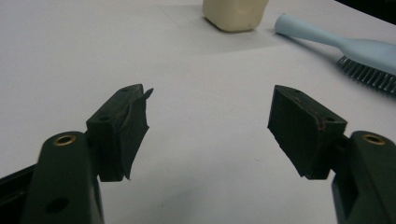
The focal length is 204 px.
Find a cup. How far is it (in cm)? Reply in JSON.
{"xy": [234, 14], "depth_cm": 29.1}
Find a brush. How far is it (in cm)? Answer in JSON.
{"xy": [359, 50], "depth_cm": 25.8}
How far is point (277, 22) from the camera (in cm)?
33.1
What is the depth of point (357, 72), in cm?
27.0
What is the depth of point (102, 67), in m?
0.211
